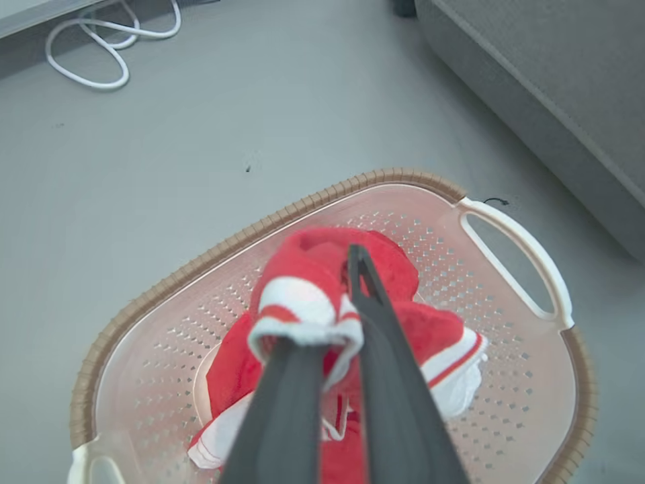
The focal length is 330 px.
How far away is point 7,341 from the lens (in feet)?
1.132

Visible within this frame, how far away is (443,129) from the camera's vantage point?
45.6 centimetres

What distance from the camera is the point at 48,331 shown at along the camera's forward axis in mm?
350

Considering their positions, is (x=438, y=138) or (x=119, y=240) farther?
(x=438, y=138)

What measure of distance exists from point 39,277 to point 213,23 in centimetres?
42.2

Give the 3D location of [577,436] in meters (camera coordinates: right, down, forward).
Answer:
(0.153, 0.118, 0.183)

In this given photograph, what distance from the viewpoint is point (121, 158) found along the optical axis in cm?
42.0

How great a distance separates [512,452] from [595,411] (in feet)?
0.192

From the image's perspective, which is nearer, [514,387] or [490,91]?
[514,387]

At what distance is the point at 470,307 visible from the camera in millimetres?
290

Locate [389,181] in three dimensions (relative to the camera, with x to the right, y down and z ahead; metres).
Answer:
(0.053, -0.048, 0.255)

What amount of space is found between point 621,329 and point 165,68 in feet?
2.270

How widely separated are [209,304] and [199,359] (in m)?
0.075

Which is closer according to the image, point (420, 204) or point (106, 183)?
point (420, 204)

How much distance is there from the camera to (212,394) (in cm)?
28.9

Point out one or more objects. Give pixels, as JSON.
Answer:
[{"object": "clothing", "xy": [299, 302]}]

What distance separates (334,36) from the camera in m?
0.507

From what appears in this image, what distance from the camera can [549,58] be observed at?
11.82 inches
